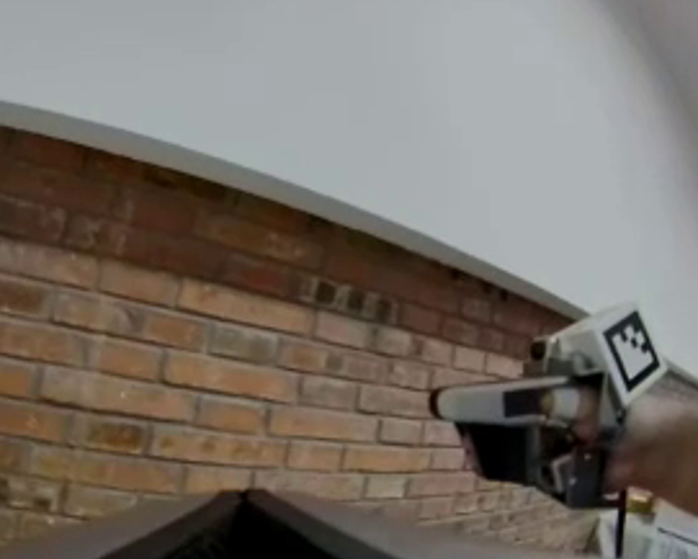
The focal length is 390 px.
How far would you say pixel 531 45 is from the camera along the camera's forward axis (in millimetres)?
908

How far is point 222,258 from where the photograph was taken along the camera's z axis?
585 millimetres

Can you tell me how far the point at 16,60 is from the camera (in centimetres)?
29.7

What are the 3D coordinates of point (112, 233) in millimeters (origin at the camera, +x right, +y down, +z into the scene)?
(-337, -74, 487)

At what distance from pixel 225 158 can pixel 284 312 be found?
0.290m

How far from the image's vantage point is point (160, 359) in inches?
20.40

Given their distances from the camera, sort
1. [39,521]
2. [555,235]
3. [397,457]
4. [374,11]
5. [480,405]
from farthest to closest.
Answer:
1. [555,235]
2. [397,457]
3. [374,11]
4. [39,521]
5. [480,405]

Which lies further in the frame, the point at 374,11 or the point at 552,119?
the point at 552,119

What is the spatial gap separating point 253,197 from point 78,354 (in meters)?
0.373

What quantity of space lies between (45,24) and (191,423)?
59.1cm

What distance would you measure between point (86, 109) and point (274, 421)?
54.2 centimetres

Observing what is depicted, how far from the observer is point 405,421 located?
0.788 meters

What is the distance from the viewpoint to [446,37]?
2.313ft

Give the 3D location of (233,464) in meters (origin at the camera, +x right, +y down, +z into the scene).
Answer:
(-0.178, 0.307, 0.573)

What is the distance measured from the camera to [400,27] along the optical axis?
2.081 feet

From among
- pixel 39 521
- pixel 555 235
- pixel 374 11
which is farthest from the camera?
pixel 555 235

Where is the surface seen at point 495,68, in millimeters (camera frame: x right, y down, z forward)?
(325, -438, 789)

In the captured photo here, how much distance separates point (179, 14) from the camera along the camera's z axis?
412 mm

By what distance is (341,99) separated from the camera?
21.47 inches

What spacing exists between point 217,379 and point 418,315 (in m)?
0.434

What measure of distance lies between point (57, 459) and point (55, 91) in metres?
0.502

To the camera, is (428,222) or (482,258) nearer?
(428,222)
